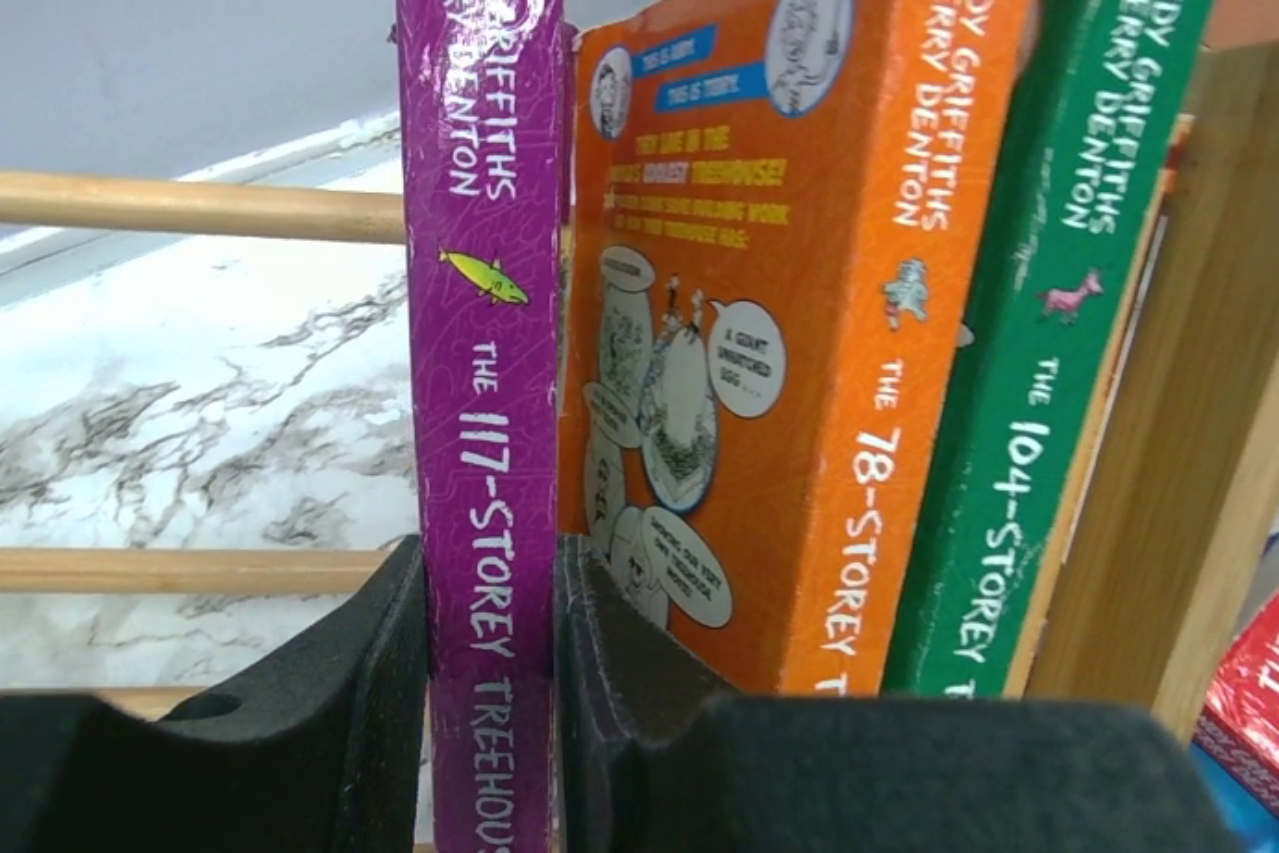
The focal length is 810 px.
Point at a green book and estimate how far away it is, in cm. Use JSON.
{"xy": [1102, 84], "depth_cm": 11.9}
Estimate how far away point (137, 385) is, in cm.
33.9
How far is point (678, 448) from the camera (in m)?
0.176
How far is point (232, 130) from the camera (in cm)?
39.2
